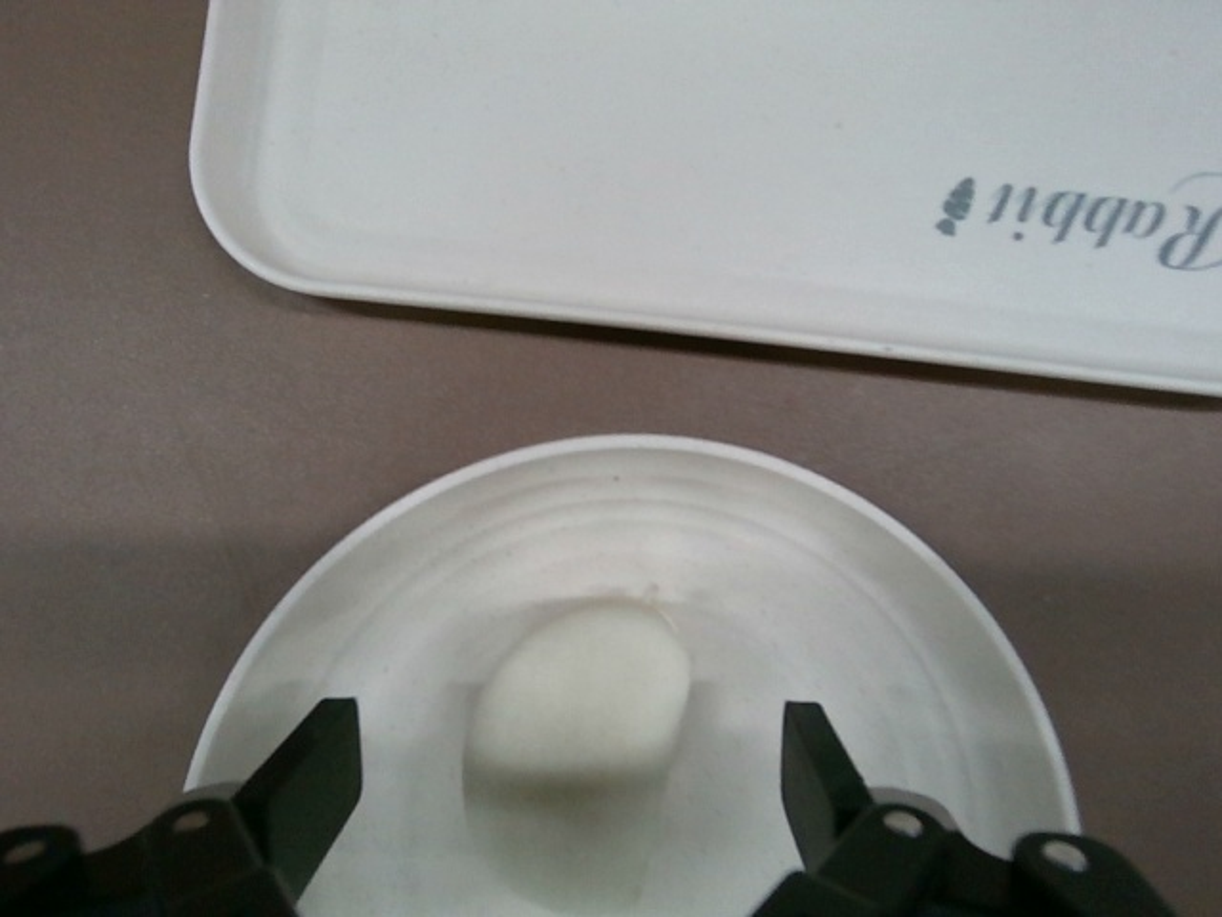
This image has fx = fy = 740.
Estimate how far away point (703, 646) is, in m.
0.178
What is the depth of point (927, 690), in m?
0.172
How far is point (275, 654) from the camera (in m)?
0.160
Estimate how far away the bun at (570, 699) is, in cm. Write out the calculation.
Real span ≈ 5.0 cm
Opposite edges: (478, 699), (688, 699)
Span in pixels = 688 - 478 = 210 px
Depth = focal length * real span / span in pixels = 740 * 5.0 / 210 = 17.6 cm
